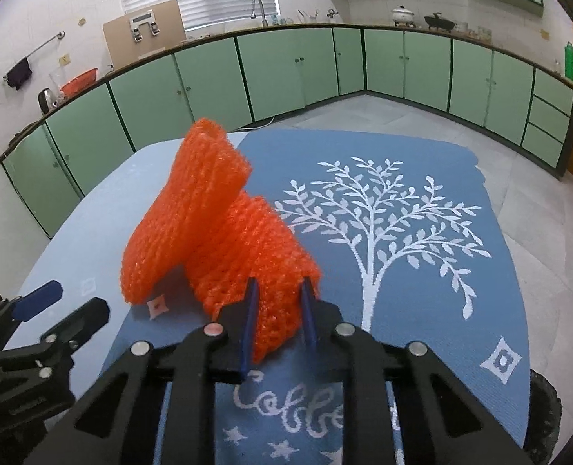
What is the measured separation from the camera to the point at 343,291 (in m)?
0.146

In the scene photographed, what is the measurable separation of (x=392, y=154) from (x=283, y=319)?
0.230 metres

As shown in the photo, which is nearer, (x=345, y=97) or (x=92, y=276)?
(x=92, y=276)

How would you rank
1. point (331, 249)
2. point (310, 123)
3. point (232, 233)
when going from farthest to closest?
1. point (310, 123)
2. point (331, 249)
3. point (232, 233)

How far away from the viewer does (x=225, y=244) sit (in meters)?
0.136

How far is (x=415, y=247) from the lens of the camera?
160mm

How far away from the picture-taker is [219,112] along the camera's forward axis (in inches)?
56.09

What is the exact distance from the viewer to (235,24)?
1.203 m

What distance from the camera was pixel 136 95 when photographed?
3.368 ft

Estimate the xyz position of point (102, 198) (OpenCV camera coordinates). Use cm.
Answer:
(-28.3, -5.1, 28.7)

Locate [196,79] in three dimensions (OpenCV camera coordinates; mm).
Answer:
(-557, -954, 1195)

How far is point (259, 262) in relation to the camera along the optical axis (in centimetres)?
12.7

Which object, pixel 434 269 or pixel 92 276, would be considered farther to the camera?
pixel 92 276

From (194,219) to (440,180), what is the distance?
23.2 centimetres

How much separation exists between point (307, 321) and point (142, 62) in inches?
61.35

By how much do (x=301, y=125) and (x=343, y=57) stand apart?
0.910 metres

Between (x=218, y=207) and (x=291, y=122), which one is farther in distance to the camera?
(x=291, y=122)

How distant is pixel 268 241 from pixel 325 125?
163.7 cm

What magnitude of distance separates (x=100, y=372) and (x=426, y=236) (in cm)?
26.8

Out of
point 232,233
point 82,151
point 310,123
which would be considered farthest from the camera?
point 310,123

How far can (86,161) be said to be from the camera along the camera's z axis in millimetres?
996

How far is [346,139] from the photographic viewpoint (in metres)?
0.288

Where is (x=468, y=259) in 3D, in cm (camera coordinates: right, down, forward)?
(13.6, 2.1, 14.1)
